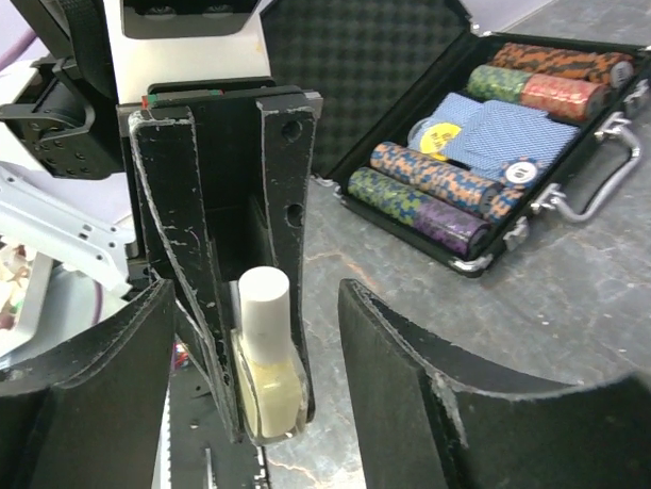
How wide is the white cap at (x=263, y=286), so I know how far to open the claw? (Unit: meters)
Probably around 0.015 metres.

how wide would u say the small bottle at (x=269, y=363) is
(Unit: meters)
0.021 metres wide.

